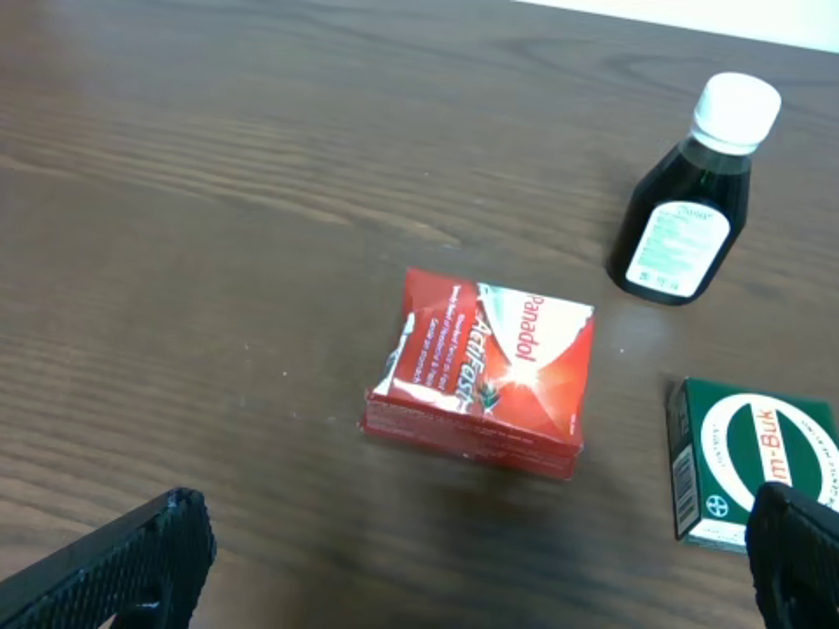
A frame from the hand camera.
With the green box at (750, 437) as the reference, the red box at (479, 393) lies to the left in the picture.
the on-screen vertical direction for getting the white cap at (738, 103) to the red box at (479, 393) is down
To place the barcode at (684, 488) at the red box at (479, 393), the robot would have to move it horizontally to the left in the image.
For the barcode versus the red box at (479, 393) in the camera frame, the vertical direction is down.
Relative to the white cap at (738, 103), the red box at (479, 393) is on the left in the image.
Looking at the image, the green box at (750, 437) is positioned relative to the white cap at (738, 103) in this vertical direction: down.
